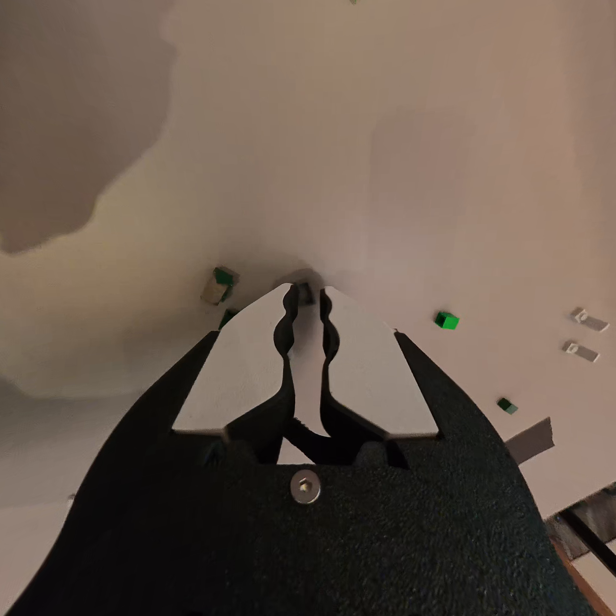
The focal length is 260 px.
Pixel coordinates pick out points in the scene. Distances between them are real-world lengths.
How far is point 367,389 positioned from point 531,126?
0.531ft

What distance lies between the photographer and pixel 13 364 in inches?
5.42

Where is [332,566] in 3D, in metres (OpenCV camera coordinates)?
(0.004, 0.040, 0.040)

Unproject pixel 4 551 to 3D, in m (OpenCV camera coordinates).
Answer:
(-0.222, 0.178, 0.190)

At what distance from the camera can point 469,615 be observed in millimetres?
36

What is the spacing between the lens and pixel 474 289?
166 millimetres

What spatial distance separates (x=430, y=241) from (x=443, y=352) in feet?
0.269

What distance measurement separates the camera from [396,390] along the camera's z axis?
7.3 centimetres

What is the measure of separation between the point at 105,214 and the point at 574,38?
0.230 m

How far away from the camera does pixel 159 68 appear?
10.1cm

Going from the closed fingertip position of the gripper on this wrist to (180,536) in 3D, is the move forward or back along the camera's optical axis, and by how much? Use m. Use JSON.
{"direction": "back", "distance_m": 0.100}

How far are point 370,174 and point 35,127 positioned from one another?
0.142 m

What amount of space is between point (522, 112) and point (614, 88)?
50 mm

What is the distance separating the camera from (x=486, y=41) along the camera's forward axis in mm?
115

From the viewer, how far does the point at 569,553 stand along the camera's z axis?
2.214 m

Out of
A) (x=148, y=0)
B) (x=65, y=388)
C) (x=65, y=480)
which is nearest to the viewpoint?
(x=148, y=0)

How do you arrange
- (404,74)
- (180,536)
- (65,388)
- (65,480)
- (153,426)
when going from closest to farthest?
1. (180,536)
2. (153,426)
3. (404,74)
4. (65,388)
5. (65,480)

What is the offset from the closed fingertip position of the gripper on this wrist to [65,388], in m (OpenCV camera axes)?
(-0.139, 0.056, 0.005)

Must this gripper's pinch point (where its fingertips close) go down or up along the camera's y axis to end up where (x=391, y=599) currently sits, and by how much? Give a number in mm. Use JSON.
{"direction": "down", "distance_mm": 52}

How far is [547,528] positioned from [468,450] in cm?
303.4

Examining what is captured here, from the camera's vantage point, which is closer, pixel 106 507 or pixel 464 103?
pixel 106 507

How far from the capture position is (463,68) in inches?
4.62

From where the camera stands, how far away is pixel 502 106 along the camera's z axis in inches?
4.97

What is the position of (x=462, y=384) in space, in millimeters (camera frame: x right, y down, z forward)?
(119, 59, 199)

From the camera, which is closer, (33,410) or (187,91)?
(187,91)

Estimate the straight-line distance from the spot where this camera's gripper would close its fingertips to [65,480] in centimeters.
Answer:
20.8

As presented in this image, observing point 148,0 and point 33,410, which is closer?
point 148,0
